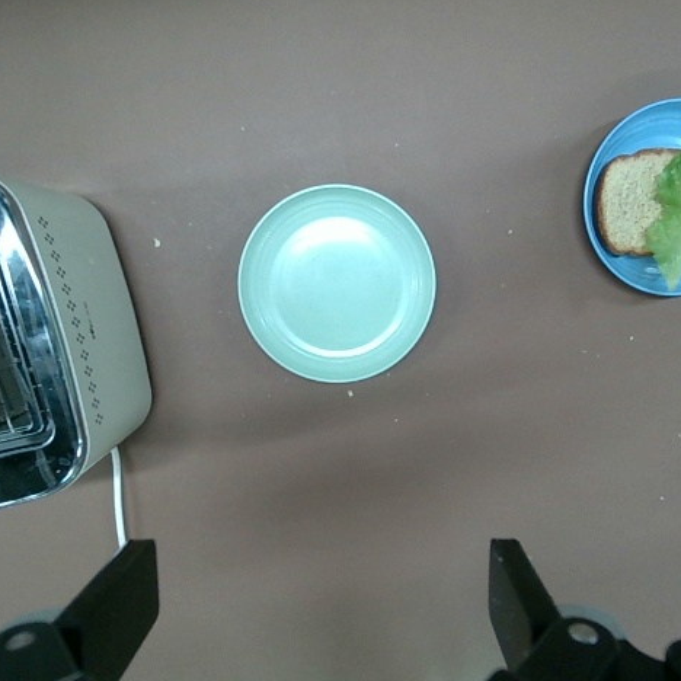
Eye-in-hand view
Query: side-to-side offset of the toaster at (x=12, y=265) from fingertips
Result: left: 9.3 inches
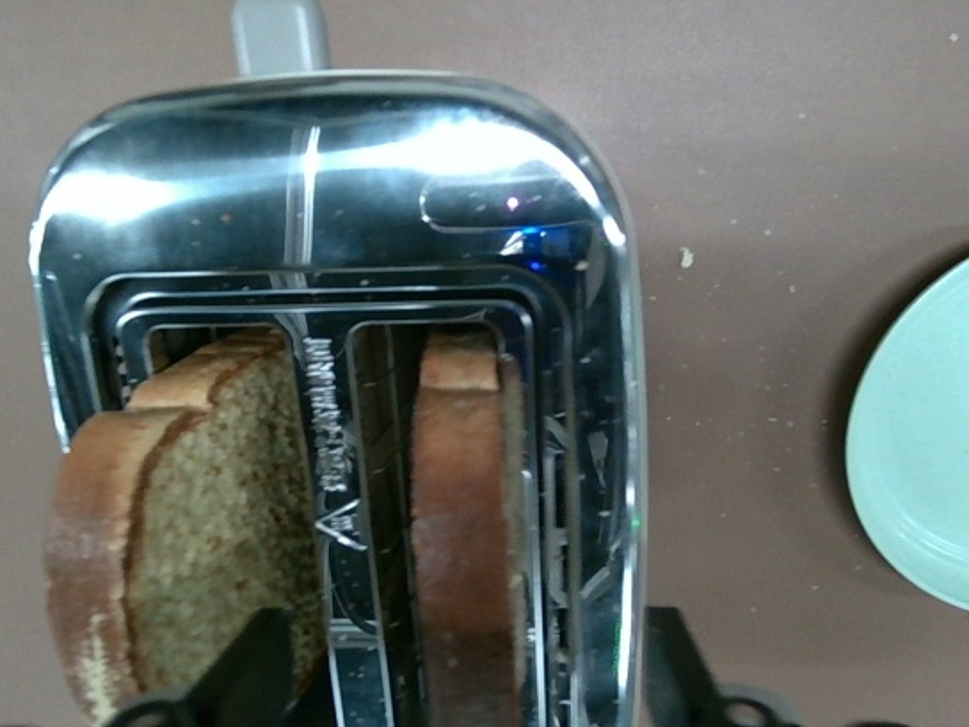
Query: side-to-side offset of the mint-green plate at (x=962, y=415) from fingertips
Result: right: 9.0 inches
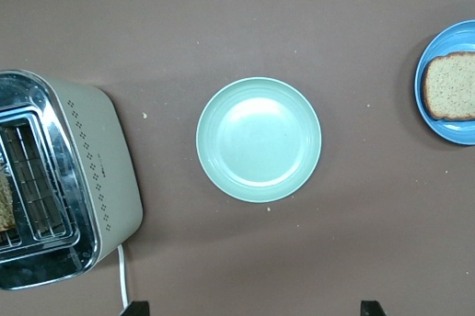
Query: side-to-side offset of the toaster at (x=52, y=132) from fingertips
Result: left: 9.6 inches
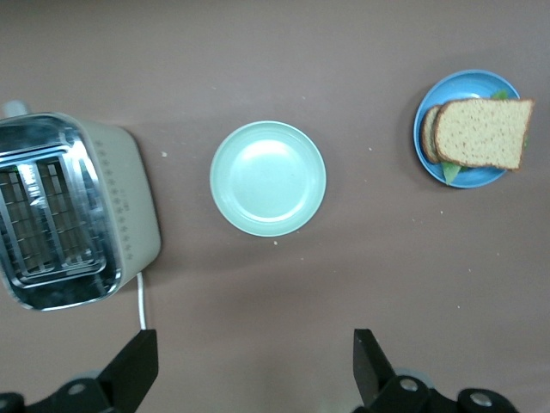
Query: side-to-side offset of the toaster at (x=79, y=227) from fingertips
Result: left: 9.8 inches
